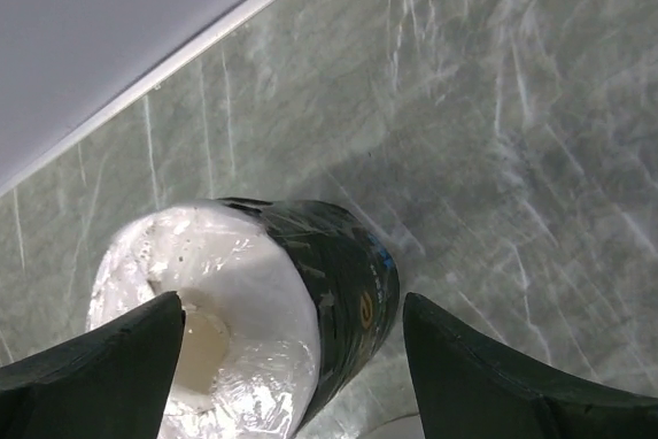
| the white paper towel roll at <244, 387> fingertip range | 1.2 inches |
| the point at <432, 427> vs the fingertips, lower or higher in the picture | lower |
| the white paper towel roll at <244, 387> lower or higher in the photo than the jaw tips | lower |
